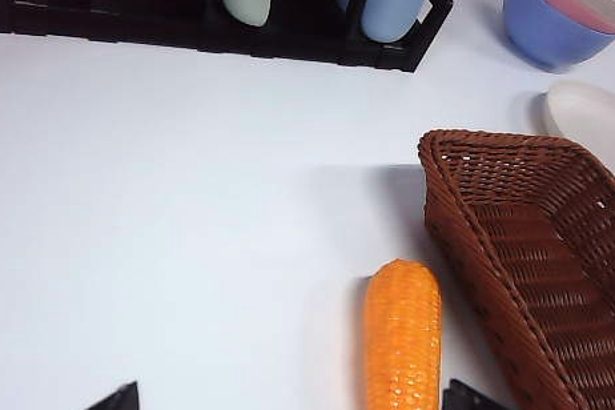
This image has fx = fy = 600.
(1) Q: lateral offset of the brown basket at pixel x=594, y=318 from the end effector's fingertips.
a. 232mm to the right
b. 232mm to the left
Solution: a
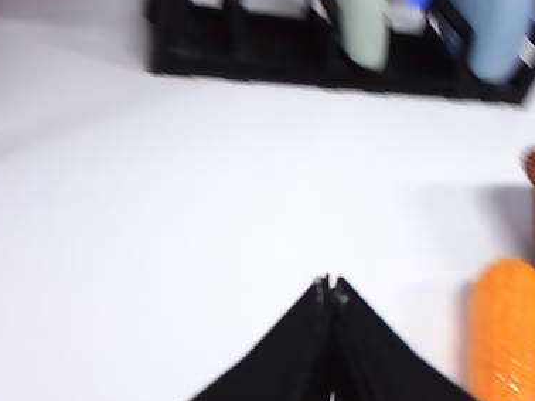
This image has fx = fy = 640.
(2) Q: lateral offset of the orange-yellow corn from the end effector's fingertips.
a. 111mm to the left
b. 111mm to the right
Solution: b
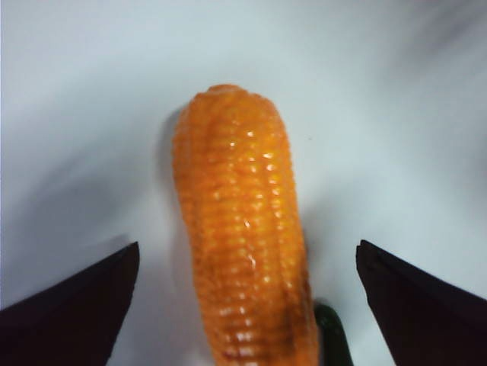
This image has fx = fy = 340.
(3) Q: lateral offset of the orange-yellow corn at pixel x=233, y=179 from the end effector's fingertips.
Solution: 6mm to the left
